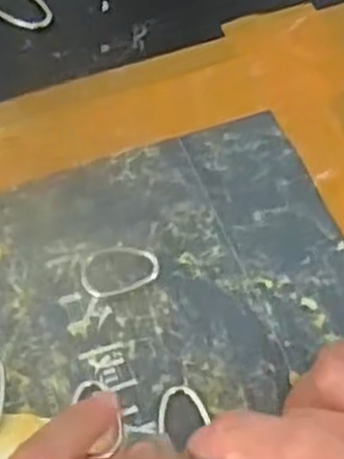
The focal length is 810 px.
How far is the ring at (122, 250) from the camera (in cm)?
30.3
